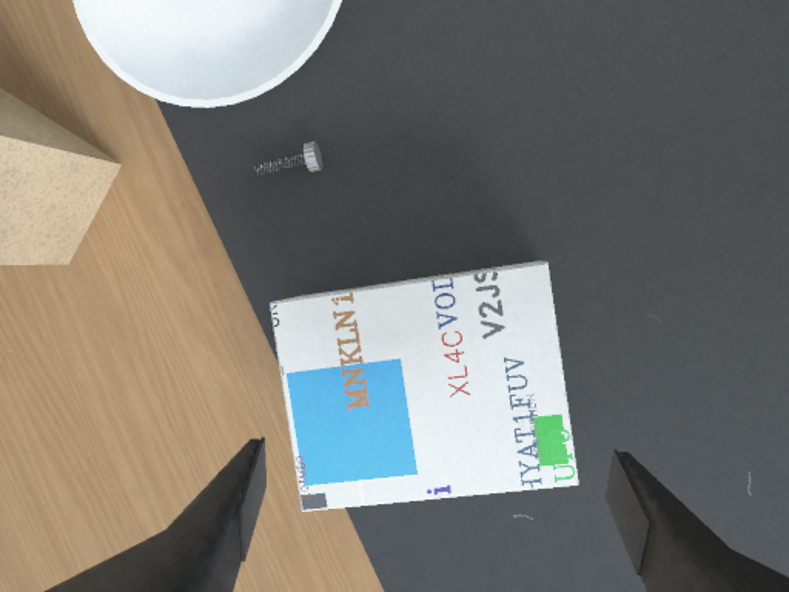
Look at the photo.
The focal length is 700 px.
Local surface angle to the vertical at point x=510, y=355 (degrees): 90
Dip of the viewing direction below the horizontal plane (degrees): 81
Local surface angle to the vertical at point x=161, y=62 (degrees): 53
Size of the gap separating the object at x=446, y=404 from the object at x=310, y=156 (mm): 50
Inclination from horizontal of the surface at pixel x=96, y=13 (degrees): 52
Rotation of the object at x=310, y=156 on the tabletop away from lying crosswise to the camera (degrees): 11
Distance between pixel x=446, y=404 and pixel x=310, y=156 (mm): 114
